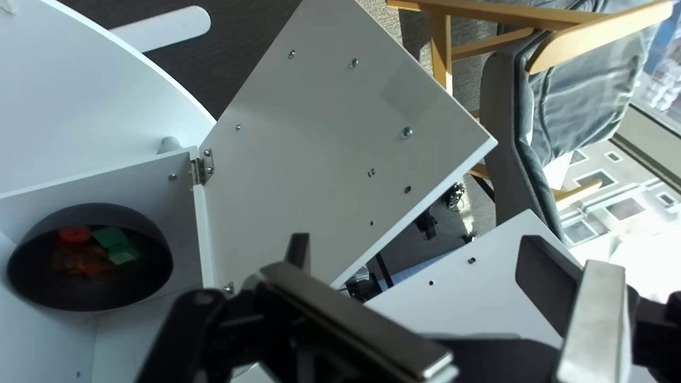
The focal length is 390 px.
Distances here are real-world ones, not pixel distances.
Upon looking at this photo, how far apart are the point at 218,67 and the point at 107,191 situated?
93.4 centimetres

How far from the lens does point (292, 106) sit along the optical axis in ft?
1.136

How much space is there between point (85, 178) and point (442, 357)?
50.0 centimetres

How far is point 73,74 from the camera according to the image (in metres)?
0.460

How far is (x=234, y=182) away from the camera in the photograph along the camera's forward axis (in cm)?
39.2

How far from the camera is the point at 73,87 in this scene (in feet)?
1.539

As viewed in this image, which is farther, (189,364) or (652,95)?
(652,95)

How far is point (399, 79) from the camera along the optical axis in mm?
256

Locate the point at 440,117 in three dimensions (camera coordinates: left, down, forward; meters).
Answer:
(-0.056, -0.044, 0.224)

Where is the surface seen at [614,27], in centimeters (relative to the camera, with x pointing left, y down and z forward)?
(-61.9, -37.9, 89.0)

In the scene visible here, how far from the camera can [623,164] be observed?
104.51 inches

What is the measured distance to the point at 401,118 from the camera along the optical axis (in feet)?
0.809

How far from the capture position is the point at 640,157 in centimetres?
258.0

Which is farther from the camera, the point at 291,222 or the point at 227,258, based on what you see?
the point at 227,258

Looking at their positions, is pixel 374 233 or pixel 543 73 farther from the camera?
pixel 543 73

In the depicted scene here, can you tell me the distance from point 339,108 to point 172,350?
0.778ft

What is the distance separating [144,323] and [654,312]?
673mm
